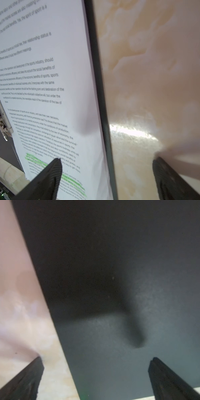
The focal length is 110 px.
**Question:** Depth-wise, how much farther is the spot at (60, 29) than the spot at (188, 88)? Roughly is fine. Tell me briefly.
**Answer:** Close to 3 centimeters.

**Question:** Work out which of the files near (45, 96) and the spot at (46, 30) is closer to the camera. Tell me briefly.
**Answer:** That's the spot at (46, 30).

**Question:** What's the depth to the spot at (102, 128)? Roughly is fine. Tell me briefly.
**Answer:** Close to 11 centimeters.

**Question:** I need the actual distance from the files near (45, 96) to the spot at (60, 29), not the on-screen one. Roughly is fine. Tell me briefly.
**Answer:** Just about 7 centimeters.

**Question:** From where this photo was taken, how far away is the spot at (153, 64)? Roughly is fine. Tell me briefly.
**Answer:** I'd say 7 centimeters.

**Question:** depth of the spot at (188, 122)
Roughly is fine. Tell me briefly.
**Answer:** That's 7 centimeters.

